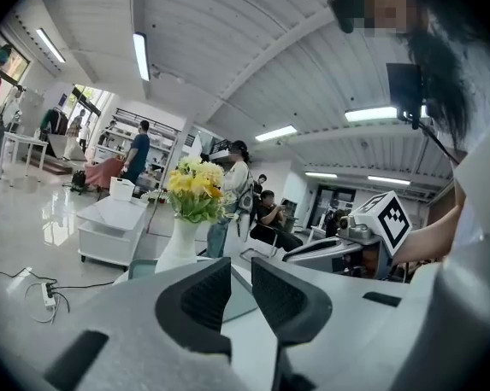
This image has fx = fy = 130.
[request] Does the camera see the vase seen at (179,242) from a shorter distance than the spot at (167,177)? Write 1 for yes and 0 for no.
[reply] 1
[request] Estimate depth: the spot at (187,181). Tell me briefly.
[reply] About 0.25 m from the camera.
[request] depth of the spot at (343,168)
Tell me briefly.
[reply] 3.71 m from the camera.
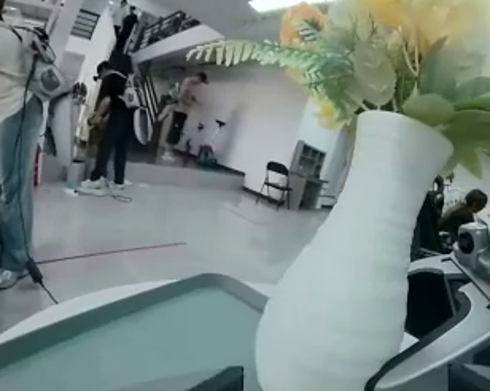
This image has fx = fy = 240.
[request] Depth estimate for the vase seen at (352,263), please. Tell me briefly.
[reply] Close to 0.11 m.
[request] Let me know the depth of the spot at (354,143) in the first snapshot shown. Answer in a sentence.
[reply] The camera is 2.40 m from the spot at (354,143) in the first snapshot shown.
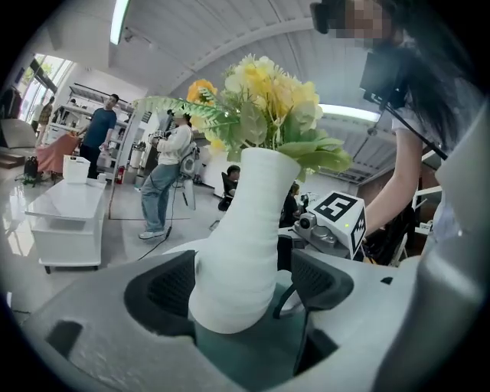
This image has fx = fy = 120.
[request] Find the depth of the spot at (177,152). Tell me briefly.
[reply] Maybe 1.12 m.
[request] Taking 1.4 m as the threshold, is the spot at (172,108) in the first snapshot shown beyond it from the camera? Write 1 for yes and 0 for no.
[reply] 1
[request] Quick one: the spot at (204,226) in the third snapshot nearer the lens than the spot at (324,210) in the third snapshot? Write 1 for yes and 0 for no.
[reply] 0
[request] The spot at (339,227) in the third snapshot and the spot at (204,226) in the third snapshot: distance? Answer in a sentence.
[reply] I'd say 2.08 m.
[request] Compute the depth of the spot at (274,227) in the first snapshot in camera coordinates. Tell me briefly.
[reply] Around 1.81 m.
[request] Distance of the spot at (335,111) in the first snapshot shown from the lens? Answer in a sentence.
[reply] I'd say 1.83 m.
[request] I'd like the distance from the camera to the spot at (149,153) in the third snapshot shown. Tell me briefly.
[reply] About 3.85 m.
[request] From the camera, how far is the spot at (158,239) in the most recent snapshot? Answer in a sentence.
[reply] That's 1.09 m.
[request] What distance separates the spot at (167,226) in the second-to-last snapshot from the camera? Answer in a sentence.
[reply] The camera is 2.48 m from the spot at (167,226) in the second-to-last snapshot.
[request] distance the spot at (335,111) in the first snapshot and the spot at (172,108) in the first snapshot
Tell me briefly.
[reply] Best guess: 4.14 m.
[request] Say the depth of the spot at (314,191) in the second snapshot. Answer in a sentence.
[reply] Its depth is about 4.95 m.
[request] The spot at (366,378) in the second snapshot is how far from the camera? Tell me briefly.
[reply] Somewhere near 0.10 m.
